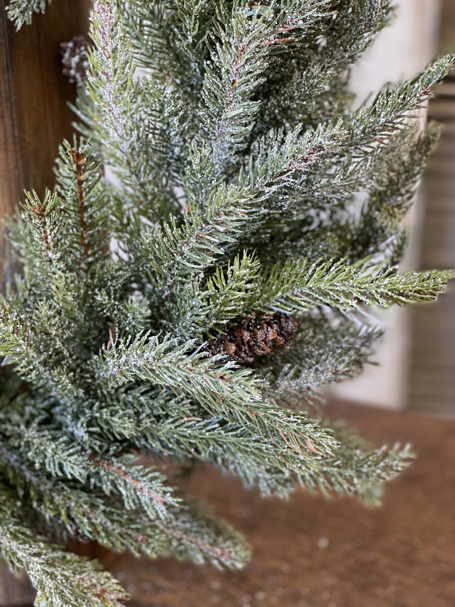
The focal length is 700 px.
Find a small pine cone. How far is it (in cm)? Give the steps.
Position in the image: (254, 338)
Opposite edges: (208, 351), (298, 326)
Size in the image = sqrt((298 - 208)**2 + (351 - 326)**2) = 93 px
Physical size ~ 4.3 cm
Depth = focal length * physical size / size in the image = 700 * 4.3 / 93 = 32.4 cm
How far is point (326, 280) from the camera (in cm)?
30.5
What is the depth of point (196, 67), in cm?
33.5
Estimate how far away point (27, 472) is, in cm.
37.7
